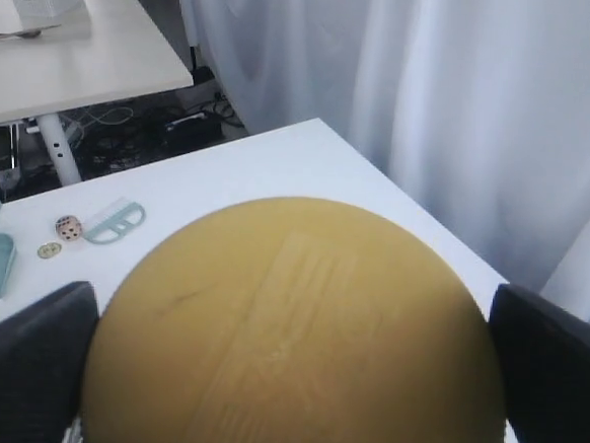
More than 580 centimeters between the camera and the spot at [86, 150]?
No.
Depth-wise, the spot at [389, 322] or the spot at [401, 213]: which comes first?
spot at [389, 322]
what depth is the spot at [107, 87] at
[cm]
123.4
